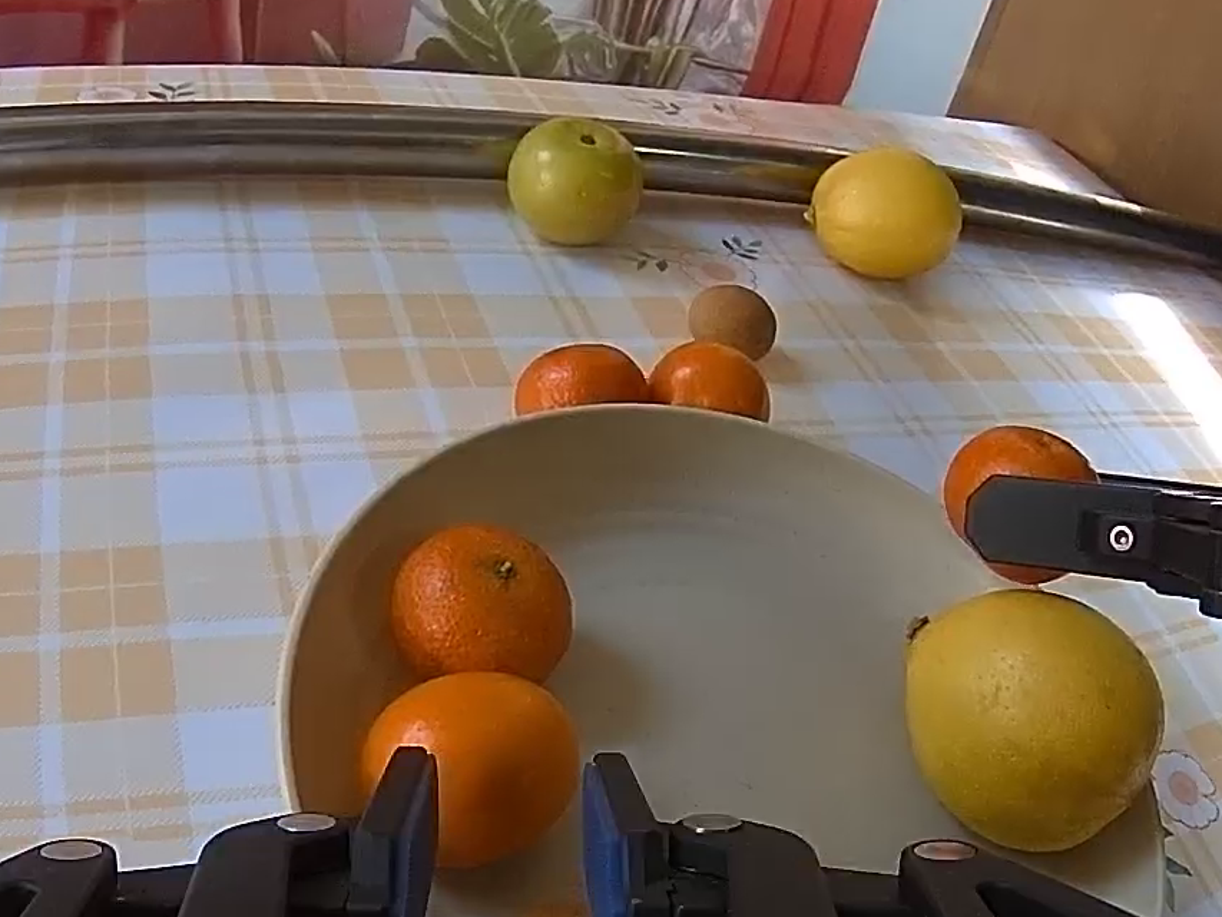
Wedging a spacer between the green round fruit seen at 575,175 and the lemon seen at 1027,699, should it be placed just right or left of the green round fruit seen at 575,175 in the image?
Answer:
right
In a horizontally mirrored copy of this shot, the lemon sits on which side of the green round fruit seen at 575,175, left or right?
Answer:
left
With only the camera's flash as light, would the lemon receive less flash light than the green round fruit seen at 575,175?
Answer:
no
In a depth visualization where nearer surfaces are drawn brighter, which would appear darker, the green round fruit seen at 575,175 or the lemon?
Answer:
the green round fruit
